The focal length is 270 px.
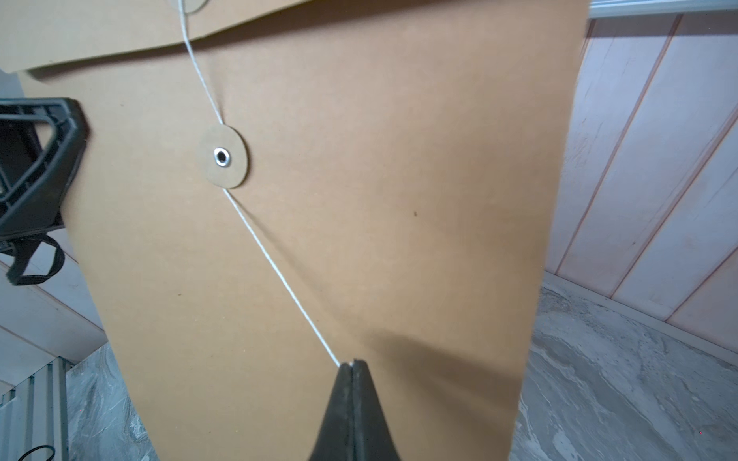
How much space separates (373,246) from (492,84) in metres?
0.059

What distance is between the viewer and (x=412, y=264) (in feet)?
0.327

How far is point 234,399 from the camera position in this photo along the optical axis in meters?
0.161

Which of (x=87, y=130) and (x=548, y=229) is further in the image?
(x=87, y=130)

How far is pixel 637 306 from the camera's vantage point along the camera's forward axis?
0.447m

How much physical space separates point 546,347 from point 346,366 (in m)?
0.428

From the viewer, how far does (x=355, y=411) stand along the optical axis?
0.071 meters

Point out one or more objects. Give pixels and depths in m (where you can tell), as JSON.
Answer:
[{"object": "thin white string", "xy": [279, 274]}, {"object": "metal eyelet", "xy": [224, 156], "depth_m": 0.105}]

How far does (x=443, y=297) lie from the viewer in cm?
10.0

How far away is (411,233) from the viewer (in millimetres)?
96

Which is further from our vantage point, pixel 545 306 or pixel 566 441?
pixel 545 306

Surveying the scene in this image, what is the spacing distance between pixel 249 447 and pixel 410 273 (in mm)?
169

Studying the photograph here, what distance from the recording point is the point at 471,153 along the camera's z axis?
8.2cm

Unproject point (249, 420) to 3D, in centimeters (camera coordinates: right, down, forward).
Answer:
(-7.5, 11.1, 16.4)

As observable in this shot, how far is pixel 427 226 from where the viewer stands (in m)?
0.094

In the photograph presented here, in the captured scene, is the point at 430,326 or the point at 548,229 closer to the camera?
the point at 548,229

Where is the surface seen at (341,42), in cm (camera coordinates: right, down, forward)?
(-0.9, -5.3, 8.0)

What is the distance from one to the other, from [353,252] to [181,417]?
19.3 centimetres
